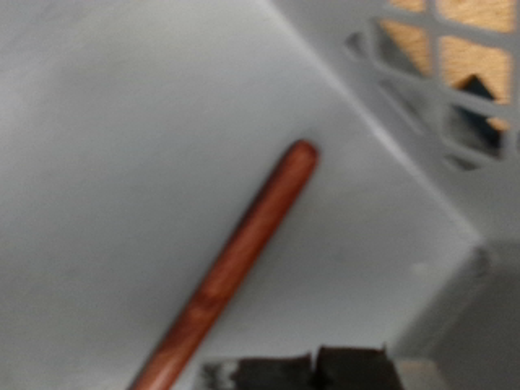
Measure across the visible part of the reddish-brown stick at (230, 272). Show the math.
True size ≈ 1.1 cm
Edge pixels: (215, 262), (242, 280)
Apparent size = √((242 − 215)² + (280 − 262)²) = 32 px
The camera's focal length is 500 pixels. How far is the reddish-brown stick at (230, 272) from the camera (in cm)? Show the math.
Depth = focal length × true size ÷ apparent size = 500 × 1.1 ÷ 32 = 17.2 cm
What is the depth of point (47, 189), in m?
0.155
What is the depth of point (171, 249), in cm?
16.3
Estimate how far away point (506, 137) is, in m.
0.144
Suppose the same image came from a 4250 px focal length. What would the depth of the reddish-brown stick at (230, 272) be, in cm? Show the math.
Depth = focal length × true size ÷ apparent size = 4250 × 1.1 ÷ 32 = 146.1 cm
